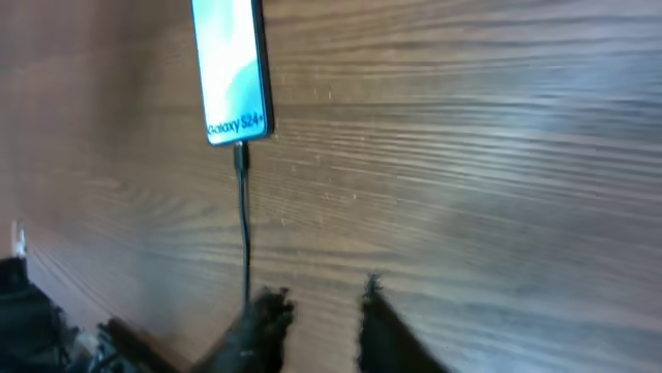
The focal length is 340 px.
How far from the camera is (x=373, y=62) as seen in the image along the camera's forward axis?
20.6cm

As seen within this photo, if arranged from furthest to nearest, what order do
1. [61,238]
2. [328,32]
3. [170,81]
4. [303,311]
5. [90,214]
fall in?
1. [61,238]
2. [90,214]
3. [170,81]
4. [303,311]
5. [328,32]

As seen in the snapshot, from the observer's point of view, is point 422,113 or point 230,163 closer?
point 422,113

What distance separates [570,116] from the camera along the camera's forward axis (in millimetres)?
154

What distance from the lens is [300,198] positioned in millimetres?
251

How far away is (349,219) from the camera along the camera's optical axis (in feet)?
0.75

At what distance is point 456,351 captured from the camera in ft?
0.64

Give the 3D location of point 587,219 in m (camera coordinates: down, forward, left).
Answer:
(0.016, 0.155, -0.120)

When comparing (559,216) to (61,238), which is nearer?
(559,216)

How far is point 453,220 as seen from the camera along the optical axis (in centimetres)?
18.9

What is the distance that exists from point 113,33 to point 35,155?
362 millimetres

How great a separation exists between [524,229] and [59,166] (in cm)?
64.2

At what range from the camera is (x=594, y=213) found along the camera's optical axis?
15.3 centimetres

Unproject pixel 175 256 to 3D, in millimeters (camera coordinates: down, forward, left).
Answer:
(77, 359, 164)

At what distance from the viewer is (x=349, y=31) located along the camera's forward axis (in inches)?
8.40

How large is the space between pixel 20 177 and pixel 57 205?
195mm

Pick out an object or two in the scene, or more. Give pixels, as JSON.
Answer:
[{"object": "cable", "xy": [246, 233]}]

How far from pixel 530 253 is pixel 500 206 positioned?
2.7cm
